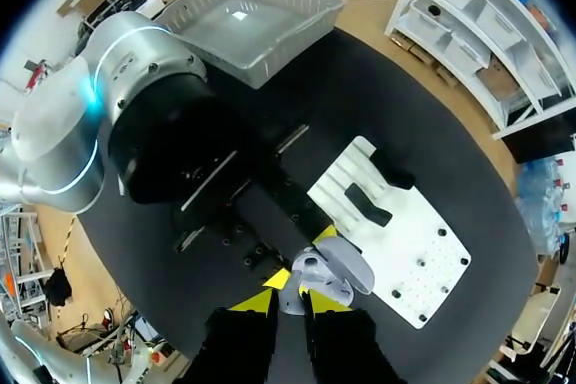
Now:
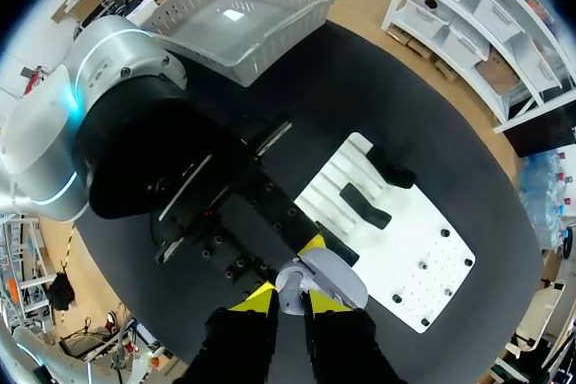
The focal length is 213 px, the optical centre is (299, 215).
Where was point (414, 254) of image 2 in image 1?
[413, 252]
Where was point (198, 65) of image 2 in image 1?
[209, 65]
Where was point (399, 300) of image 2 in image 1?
[398, 295]
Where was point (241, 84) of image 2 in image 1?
[251, 86]
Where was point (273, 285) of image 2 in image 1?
[289, 272]
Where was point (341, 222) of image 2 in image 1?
[345, 220]
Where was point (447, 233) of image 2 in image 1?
[444, 233]
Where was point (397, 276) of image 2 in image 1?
[396, 272]
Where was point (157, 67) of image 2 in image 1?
[183, 65]
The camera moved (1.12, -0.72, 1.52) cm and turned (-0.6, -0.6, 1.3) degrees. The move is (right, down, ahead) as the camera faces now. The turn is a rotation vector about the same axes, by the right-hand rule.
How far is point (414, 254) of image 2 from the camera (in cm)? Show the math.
Match in image 1: (413, 252)
Lens distortion: too large to triangulate
Depth ≈ 26.4 cm
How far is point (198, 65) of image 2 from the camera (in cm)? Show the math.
Match in image 1: (209, 65)
Lens distortion: too large to triangulate
Depth ≈ 27.3 cm
